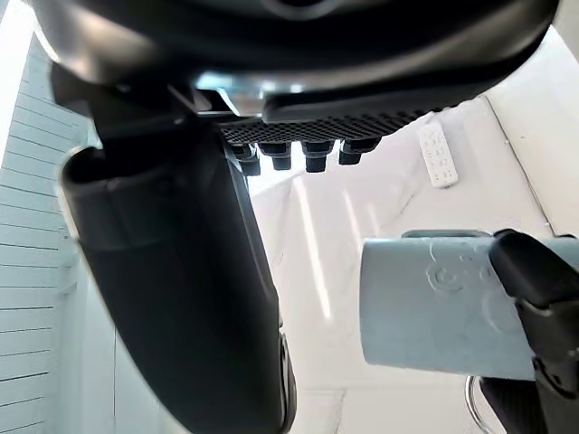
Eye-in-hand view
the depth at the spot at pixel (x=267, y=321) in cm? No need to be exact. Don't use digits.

seven centimetres

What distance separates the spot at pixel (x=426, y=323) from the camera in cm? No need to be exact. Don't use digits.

ten centimetres

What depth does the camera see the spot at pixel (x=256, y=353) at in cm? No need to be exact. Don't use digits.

seven centimetres

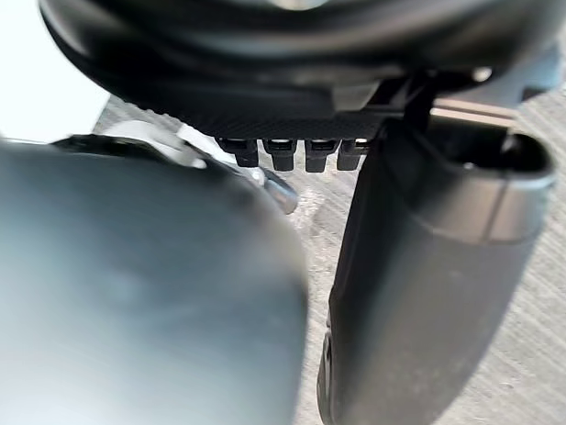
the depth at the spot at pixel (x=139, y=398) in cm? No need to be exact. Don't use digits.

five centimetres

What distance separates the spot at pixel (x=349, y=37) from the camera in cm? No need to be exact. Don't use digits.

four centimetres

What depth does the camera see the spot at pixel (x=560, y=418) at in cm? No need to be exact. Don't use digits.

sixty-two centimetres

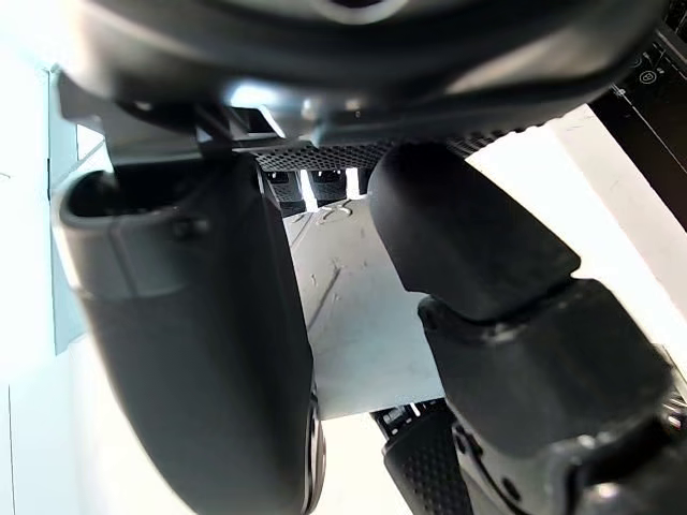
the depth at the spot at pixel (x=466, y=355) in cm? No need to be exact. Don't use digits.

six centimetres

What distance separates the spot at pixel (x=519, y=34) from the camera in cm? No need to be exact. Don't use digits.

four centimetres

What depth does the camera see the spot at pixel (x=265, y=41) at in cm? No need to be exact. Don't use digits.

four centimetres

